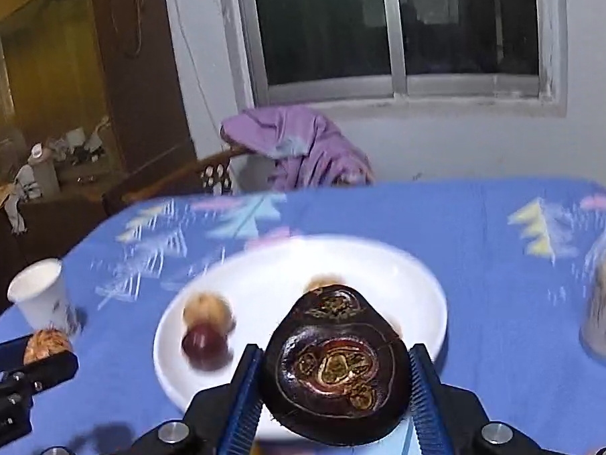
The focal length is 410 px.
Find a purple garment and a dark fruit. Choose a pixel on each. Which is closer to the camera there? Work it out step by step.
Purple garment: at (307, 145), depth ≈ 111.9 cm
Dark fruit: at (202, 345), depth ≈ 32.0 cm
Compare the depths: 32.0 < 111.9
Answer: dark fruit
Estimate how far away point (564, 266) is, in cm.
40.8
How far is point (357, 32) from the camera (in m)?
1.339
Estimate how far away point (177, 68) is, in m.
1.367
